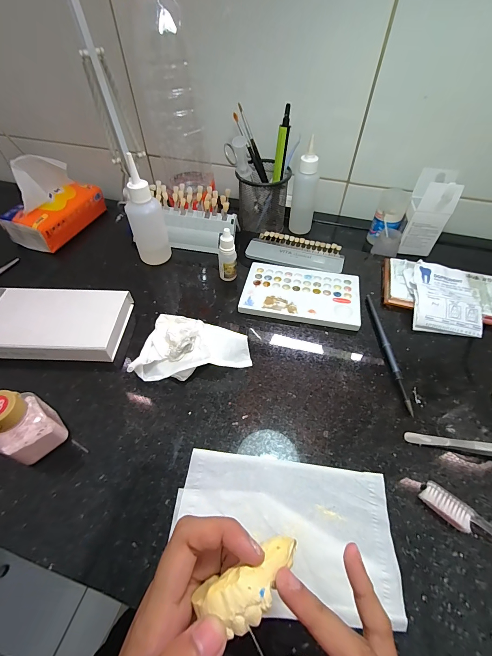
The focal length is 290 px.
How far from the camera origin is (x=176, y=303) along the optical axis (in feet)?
1.308

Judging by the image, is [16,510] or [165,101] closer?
[16,510]

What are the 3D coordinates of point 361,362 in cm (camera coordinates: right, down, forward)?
(13.3, 4.0, 33.8)

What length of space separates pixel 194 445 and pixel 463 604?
0.763 ft

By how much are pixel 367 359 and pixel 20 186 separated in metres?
0.638

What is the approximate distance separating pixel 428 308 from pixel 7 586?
1.224m

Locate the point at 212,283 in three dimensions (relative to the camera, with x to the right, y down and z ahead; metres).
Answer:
(-0.049, -0.065, 0.426)

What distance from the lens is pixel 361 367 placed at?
334 millimetres

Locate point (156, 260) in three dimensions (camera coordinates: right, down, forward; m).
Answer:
(-0.135, -0.102, 0.441)

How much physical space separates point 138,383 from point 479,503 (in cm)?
33.3

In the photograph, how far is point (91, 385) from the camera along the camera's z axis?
0.321 meters

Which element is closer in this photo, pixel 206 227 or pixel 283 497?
pixel 283 497

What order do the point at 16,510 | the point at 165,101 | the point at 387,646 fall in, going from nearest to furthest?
1. the point at 387,646
2. the point at 16,510
3. the point at 165,101

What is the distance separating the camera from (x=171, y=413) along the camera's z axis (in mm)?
300

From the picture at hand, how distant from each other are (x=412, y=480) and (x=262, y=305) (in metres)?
0.238

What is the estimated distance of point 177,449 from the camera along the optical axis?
0.278 metres

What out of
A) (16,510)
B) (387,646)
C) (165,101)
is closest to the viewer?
(387,646)

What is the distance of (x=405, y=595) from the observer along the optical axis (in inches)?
8.42

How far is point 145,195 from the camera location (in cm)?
37.7

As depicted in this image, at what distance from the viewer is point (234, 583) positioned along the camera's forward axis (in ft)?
0.466

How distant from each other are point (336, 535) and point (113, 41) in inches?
28.34

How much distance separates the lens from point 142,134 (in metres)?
0.564
